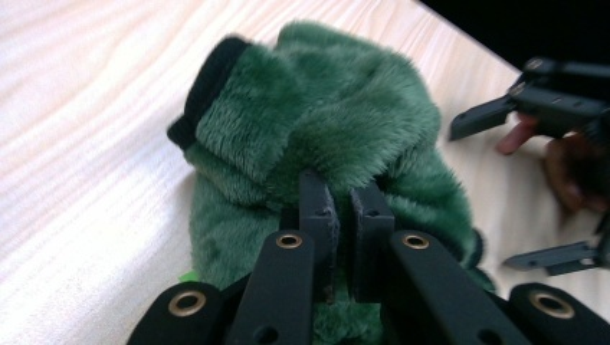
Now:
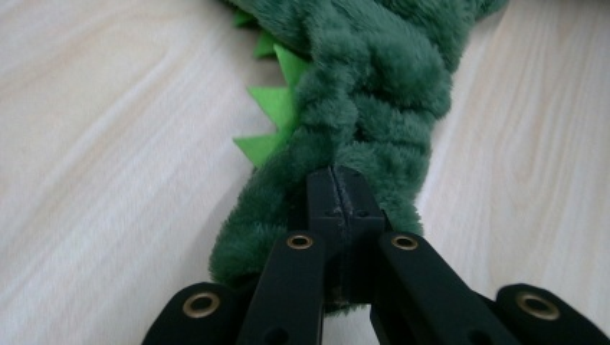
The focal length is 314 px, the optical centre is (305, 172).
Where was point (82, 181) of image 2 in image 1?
out of view
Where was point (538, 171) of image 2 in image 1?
out of view
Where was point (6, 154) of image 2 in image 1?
out of view
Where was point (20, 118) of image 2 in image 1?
out of view
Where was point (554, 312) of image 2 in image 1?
on the gripper
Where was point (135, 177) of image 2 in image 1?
out of view
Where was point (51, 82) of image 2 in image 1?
out of view
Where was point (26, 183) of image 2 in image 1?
out of view
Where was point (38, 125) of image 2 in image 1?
out of view
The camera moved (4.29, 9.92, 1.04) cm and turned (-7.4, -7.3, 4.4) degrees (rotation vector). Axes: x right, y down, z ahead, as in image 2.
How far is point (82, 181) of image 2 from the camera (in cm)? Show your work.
Same point in image 1: out of view, so can't triangulate
Depth ≈ 10.6 cm
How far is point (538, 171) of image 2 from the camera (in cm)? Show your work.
Same point in image 1: out of view, so can't triangulate
Depth ≈ 14.2 cm
